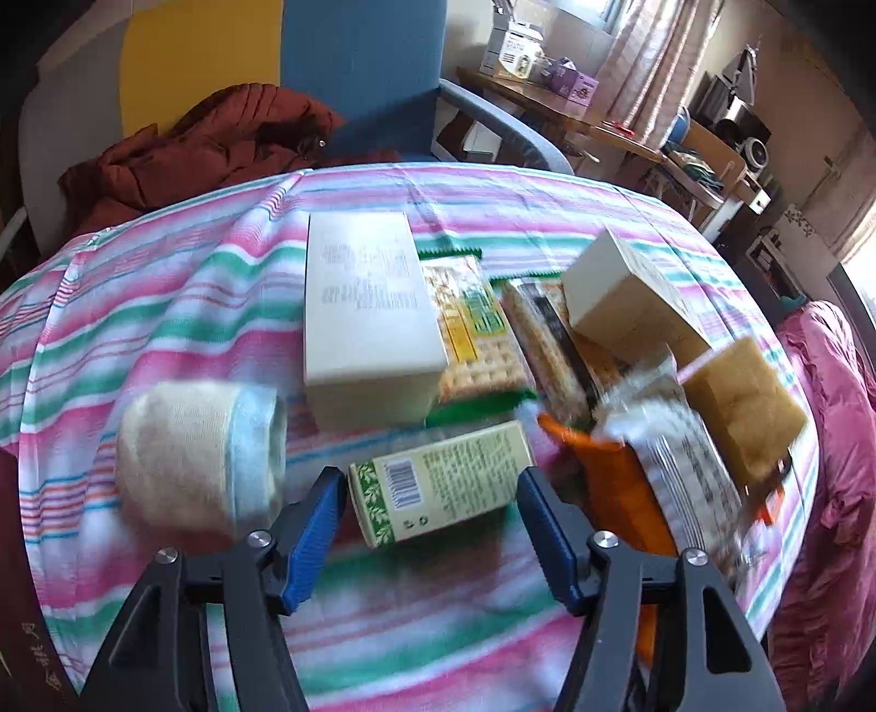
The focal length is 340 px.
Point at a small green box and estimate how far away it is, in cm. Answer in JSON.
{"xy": [444, 488], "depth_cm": 11.3}
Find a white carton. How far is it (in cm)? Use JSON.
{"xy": [367, 307], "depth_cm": 12.0}
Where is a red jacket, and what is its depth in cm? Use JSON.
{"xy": [208, 148], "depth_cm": 30.1}
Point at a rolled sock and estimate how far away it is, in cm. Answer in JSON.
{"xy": [203, 449], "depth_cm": 8.7}
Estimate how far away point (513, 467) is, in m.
0.12
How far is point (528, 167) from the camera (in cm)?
44.8
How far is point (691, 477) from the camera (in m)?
0.10
